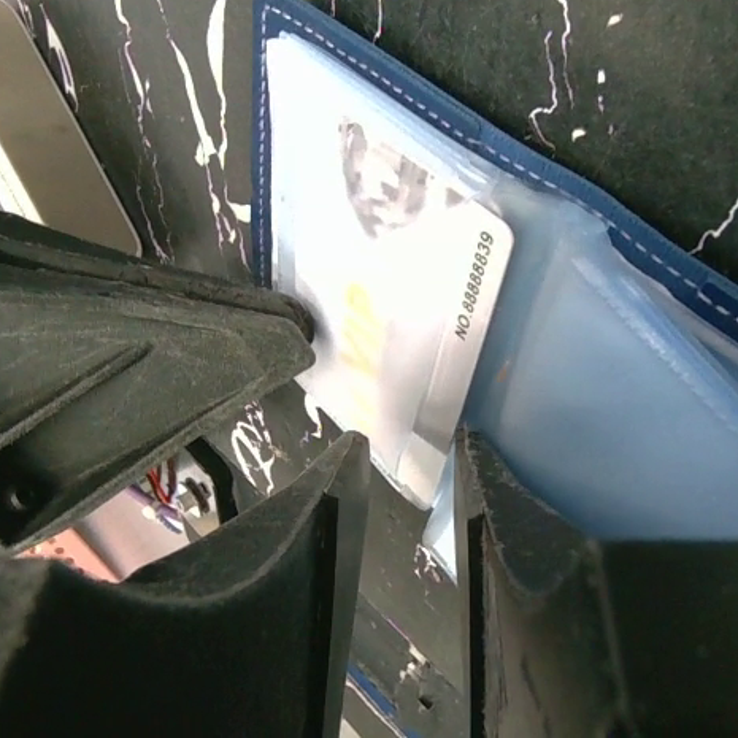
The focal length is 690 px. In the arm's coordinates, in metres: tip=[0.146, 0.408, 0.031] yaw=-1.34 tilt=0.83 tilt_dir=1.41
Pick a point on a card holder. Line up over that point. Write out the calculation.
Card holder: at (688, 424)
Going straight down, the gripper lands at: (430, 431)
Error right in the image: about 0.057 m
Error up in the image: about 0.037 m
Image right, in the arm's axes = (cos(yaw), sin(yaw)) = (cos(-1.34), sin(-1.34)) = (0.229, -0.973)
Image up, in the arm's axes = (-sin(yaw), cos(yaw)) = (0.973, 0.229)
Move = error right * image right + error up * image up = 0.057 * (0.229, -0.973) + 0.037 * (0.973, 0.229) = (0.049, -0.047) m
Goal = tip + move = (0.146, 0.408) + (0.049, -0.047) = (0.195, 0.361) m
Length of the move = sqrt(0.049^2 + (-0.047)^2) = 0.068 m
Lined up before moving (within 0.02 m)? 0.068 >= 0.02, so no
